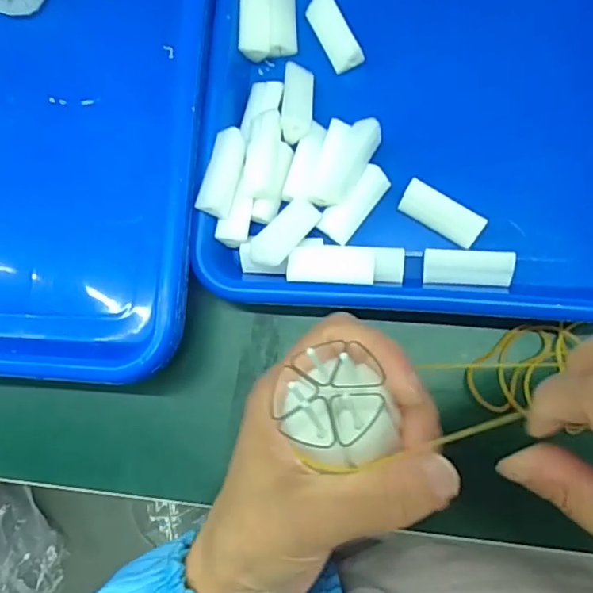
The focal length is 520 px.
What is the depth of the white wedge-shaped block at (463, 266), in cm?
27.8
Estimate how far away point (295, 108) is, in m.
0.29
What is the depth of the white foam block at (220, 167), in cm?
28.9
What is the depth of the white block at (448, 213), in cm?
28.4
